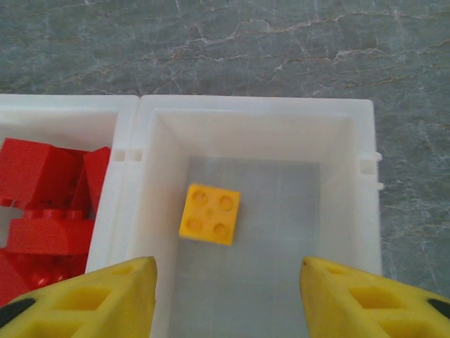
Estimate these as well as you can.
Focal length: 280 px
- fingertips to the end bin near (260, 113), full move in tool frame pls
(Unit: inches) A rough figure will do. Digits only. Count left and down and forward as positive.
= -1, -1, 3
- Left or right of the claw is the yellow lego?
= left
- Say the depth of the yellow lego. (Unit: inches) A rough figure will do. Digits only.
= 6
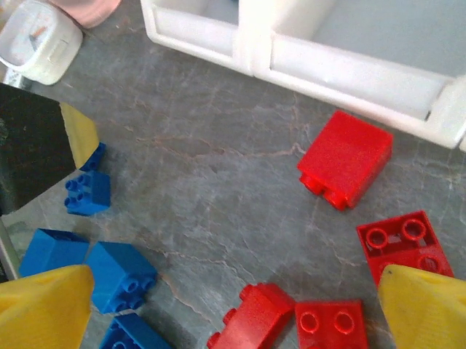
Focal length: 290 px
- fingertips to the white timer, full move in tool frame pls
(Unit: inches) A rough figure will do. Digits only. Count left and down and forward as positive.
= 10, -3, 12
- Left or right of the claw is the tipped red brick?
= right
- Say the depth of the tipped red brick. (Unit: inches) A rough figure will do. Digits only.
= 6
